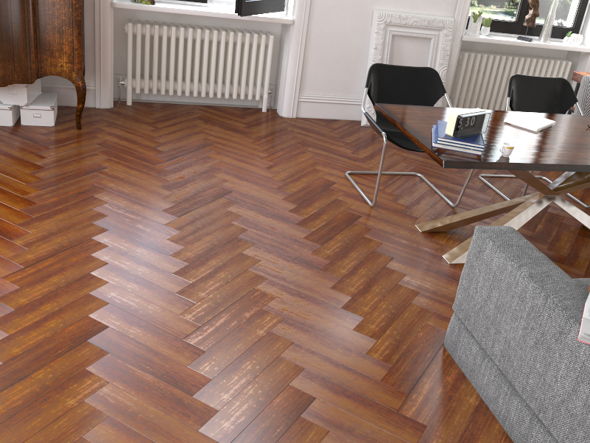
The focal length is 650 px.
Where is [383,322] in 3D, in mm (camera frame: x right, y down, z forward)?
(442, 505, 3253)

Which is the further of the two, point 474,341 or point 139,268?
point 139,268

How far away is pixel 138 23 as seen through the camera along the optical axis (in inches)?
223

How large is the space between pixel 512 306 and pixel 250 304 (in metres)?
1.28

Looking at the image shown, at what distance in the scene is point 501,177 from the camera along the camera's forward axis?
215 inches

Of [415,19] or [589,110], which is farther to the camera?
[415,19]

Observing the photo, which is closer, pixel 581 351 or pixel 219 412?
pixel 581 351

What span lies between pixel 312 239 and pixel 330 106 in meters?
2.63

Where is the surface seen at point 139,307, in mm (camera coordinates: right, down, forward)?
(-736, 409, 3120)

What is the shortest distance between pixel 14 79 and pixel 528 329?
13.3 ft

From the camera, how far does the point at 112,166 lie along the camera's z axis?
4620mm

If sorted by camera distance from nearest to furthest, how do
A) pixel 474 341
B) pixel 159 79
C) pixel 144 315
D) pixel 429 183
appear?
pixel 474 341 < pixel 144 315 < pixel 429 183 < pixel 159 79

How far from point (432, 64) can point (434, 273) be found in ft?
10.3

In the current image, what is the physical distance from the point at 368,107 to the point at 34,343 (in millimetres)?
4173

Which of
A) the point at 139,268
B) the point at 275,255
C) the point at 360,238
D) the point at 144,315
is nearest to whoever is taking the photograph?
the point at 144,315

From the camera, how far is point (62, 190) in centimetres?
418

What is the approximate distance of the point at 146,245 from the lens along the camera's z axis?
12.0 ft

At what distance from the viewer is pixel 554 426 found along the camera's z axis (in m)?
2.35

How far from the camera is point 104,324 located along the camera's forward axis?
117 inches

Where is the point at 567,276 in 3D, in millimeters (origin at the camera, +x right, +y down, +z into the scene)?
(1067, 216, 2525)

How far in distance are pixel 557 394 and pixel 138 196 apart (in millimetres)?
2836

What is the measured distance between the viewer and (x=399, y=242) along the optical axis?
13.4 ft

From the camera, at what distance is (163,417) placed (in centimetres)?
249
